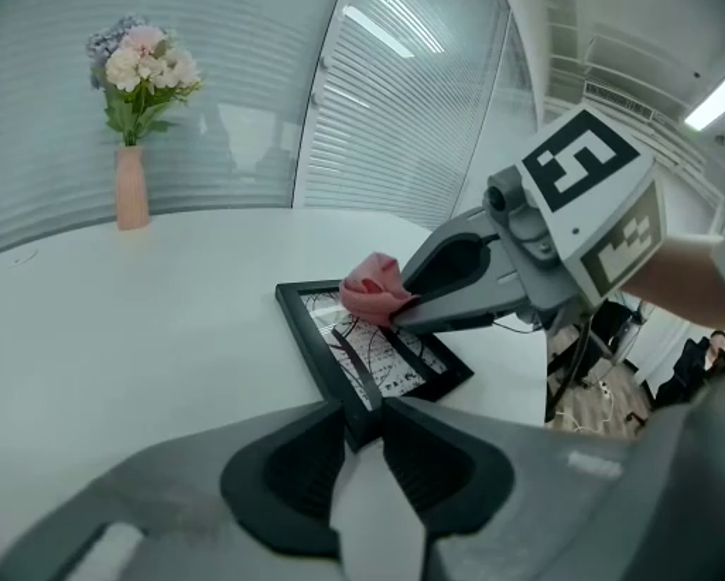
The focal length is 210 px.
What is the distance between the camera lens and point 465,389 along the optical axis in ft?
0.523

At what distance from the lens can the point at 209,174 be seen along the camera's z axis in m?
0.350

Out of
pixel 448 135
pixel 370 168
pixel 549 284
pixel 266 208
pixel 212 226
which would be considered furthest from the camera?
pixel 448 135

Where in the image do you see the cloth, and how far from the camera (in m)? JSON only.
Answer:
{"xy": [378, 290], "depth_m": 0.156}

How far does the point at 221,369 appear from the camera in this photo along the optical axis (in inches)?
4.61

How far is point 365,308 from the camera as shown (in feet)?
0.518

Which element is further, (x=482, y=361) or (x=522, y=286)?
(x=482, y=361)

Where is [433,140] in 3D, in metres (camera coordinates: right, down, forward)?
(0.303, -0.630, 0.768)

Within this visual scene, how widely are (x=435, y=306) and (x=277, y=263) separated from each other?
19.4 centimetres

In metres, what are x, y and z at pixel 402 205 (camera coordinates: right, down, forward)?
(0.169, -0.358, 0.859)

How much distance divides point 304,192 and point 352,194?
0.184 metres

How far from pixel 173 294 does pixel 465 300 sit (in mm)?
241

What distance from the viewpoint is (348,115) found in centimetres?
47.8

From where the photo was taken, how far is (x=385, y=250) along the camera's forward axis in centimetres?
39.8

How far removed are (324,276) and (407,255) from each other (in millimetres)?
213

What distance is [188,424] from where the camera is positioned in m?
0.082

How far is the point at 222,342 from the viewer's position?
0.134m

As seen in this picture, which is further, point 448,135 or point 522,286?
point 448,135
